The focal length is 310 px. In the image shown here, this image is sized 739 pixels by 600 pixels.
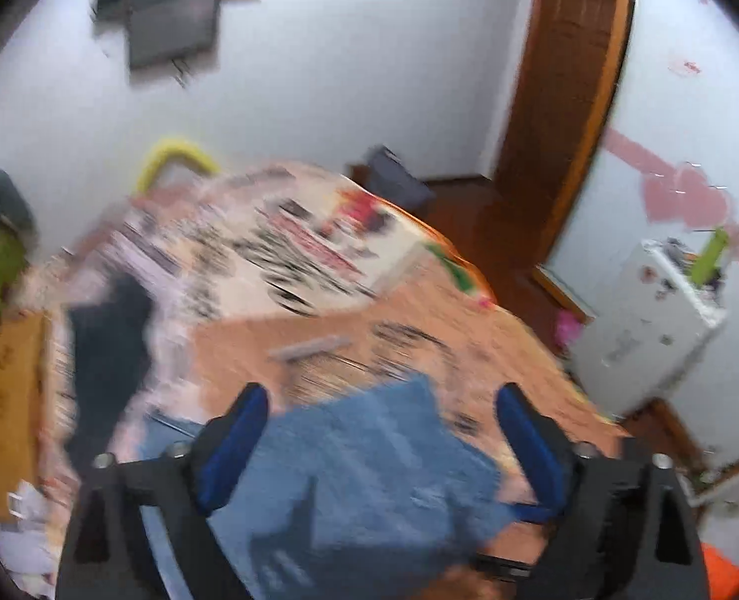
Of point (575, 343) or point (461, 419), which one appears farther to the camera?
point (575, 343)

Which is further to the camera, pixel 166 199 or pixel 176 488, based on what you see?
pixel 166 199

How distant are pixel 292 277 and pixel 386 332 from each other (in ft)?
0.564

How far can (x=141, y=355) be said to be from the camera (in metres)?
0.291

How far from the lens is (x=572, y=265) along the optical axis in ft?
3.945

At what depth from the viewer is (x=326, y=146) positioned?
1508 mm

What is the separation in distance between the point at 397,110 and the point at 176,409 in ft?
5.885

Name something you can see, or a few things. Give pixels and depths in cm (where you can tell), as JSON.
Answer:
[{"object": "orange newspaper-print cover", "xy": [480, 341], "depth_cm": 38.9}, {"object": "folded blue denim pants", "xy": [360, 485], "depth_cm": 23.4}, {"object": "dark garment", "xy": [107, 350]}, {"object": "dark wall-mounted screen", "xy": [172, 25]}, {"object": "white cabinet", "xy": [650, 331]}]

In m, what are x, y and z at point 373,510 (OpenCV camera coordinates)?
(0.001, 0.177, 0.214)

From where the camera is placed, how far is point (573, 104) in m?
1.263

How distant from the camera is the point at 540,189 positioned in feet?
5.737

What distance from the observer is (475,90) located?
5.360ft

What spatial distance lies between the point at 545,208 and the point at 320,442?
207.5cm

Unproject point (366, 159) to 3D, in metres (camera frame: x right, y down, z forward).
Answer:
(-0.025, -0.829, 1.682)

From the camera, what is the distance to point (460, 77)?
1515mm

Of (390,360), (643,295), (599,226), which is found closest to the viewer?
(390,360)

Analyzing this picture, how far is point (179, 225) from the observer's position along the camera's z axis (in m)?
0.559

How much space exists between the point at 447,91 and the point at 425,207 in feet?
2.706
